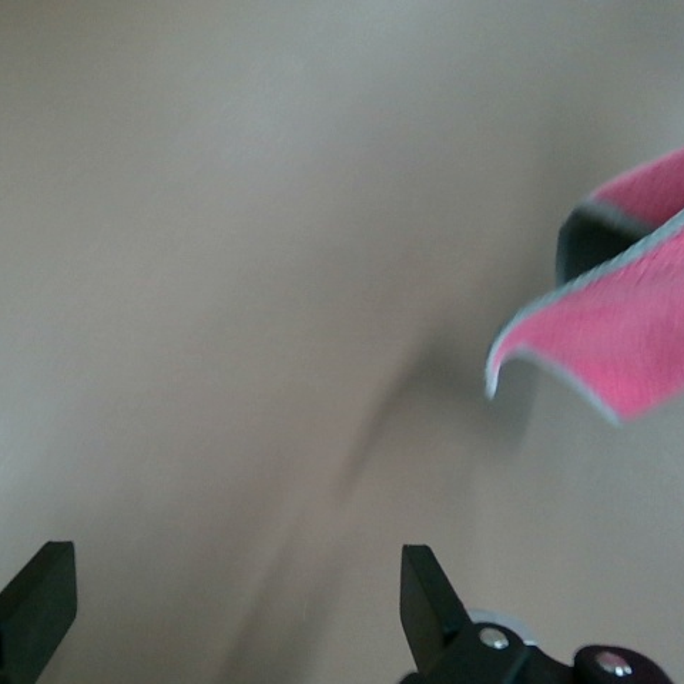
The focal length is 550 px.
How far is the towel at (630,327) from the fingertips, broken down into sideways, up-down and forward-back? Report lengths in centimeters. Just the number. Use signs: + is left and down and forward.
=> [-18.9, -6.3, 11.8]
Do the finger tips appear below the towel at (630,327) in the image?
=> yes
